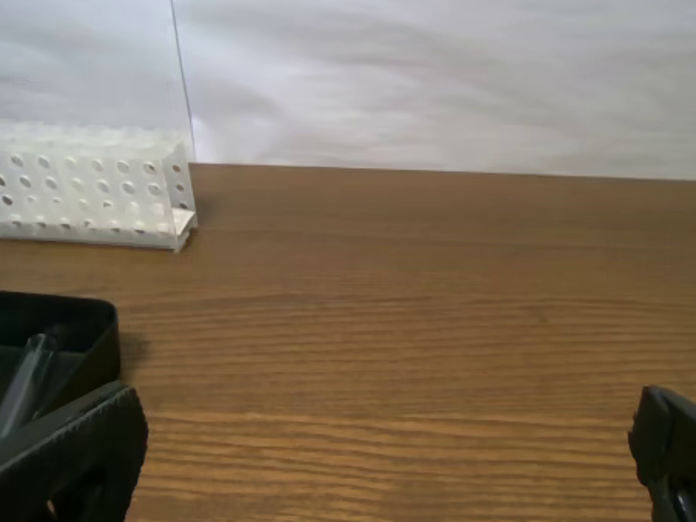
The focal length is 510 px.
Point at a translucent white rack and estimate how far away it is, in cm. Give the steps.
Location: (65, 183)
Endpoints: (67, 240), (75, 126)
Size in the image = √((75 − 67)² + (240 − 126)²) = 114 px
Actual size ≈ 10.2 cm
Depth = focal length × actual size / size in the image = 510 × 10.2 / 114 = 45.6 cm
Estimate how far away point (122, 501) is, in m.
0.092
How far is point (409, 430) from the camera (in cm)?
30.3
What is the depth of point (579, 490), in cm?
27.4
